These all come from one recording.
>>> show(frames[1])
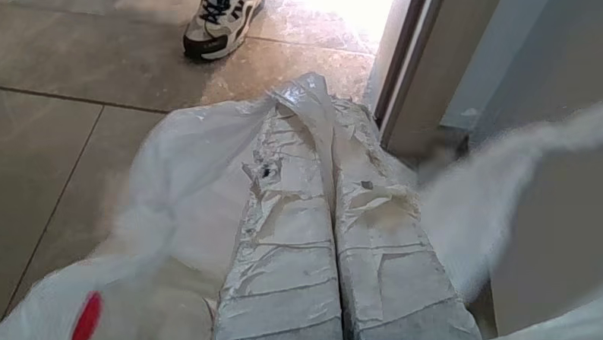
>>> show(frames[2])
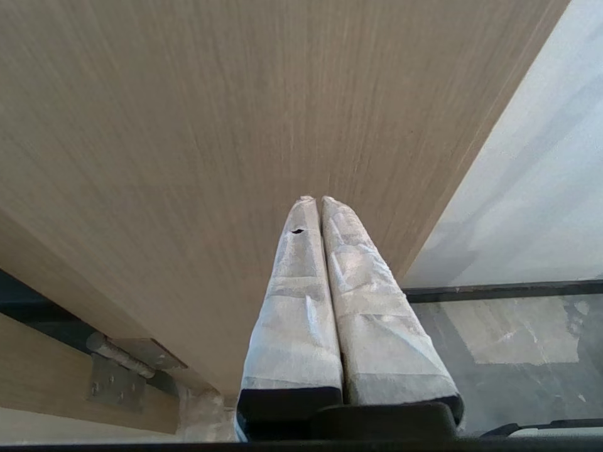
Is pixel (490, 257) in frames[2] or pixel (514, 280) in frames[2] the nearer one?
pixel (490, 257) in frames[2]

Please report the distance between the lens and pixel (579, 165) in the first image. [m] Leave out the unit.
0.554

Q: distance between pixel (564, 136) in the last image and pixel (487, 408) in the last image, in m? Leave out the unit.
0.472

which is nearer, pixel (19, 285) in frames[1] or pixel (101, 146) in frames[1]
pixel (19, 285) in frames[1]

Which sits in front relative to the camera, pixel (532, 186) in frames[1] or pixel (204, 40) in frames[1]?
pixel (532, 186) in frames[1]

